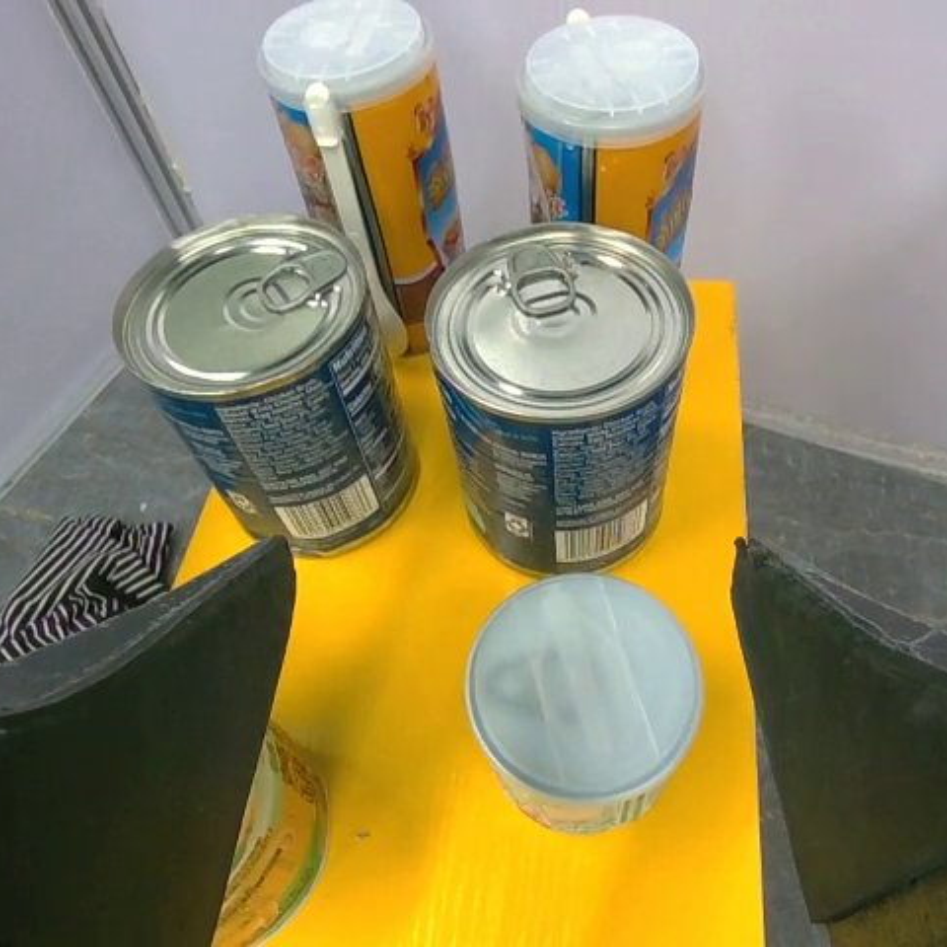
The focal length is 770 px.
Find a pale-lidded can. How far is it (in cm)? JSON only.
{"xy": [245, 324], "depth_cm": 25.7}
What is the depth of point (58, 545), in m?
0.710
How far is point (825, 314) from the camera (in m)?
0.651
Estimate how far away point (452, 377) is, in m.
0.237
